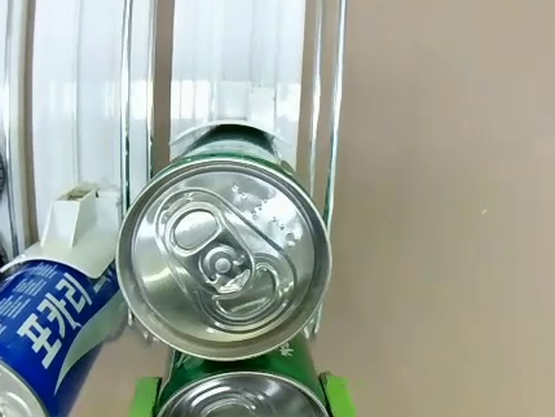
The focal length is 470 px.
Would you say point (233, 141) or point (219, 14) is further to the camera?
point (219, 14)

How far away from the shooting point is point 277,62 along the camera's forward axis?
0.751ft

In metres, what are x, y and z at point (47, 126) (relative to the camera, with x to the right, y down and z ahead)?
(-0.120, -0.046, 0.226)

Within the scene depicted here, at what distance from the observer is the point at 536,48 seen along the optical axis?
0.240m

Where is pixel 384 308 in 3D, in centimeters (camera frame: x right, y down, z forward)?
(6.5, 5.9, 27.2)

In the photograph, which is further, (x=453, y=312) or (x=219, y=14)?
(x=453, y=312)

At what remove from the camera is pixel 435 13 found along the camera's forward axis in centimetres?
23.3

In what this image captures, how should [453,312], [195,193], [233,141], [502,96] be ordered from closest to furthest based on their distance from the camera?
[195,193]
[233,141]
[502,96]
[453,312]

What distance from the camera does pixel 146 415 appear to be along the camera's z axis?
110 mm

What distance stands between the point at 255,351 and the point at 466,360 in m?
0.226

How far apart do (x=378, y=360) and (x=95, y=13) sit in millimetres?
259

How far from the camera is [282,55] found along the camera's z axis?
0.228m

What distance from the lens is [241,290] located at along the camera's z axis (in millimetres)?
112

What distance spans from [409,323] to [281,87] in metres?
0.158

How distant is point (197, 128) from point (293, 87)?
0.052 metres

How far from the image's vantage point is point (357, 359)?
11.00 inches

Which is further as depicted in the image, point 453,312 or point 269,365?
point 453,312

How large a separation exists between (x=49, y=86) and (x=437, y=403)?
31.2cm

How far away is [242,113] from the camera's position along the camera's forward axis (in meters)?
0.234

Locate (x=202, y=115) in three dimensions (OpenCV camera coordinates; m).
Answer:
(-0.037, -0.047, 0.232)

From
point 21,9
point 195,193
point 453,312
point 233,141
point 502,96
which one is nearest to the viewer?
point 195,193

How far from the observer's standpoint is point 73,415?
28.0 cm
